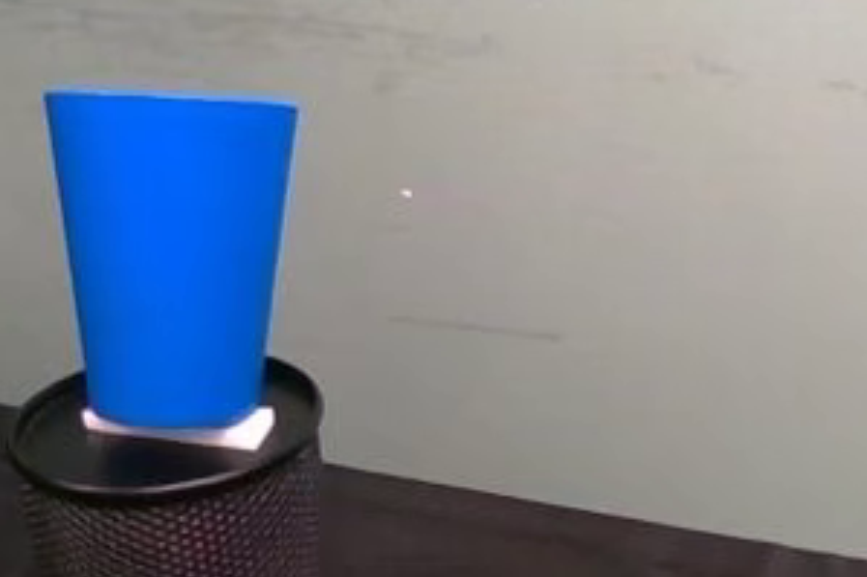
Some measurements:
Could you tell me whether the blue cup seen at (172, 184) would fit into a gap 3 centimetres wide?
No.

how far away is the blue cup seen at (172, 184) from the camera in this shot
26.5 centimetres.

